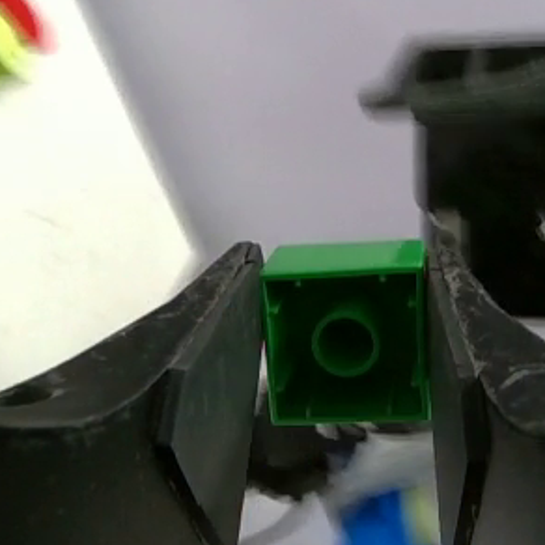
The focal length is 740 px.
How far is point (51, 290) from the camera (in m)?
0.479
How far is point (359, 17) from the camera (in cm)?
76.1
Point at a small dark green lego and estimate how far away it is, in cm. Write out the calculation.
Position in the image: (346, 321)
Edges: (342, 244), (347, 420)
Apparent span = √((347 - 342)² + (420 - 244)²) = 176 px
Real span ≈ 3.4 cm
Distance from the camera = focal length · real span / apparent span = 740 · 3.4 / 176 = 14.3 cm
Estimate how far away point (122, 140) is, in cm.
64.5
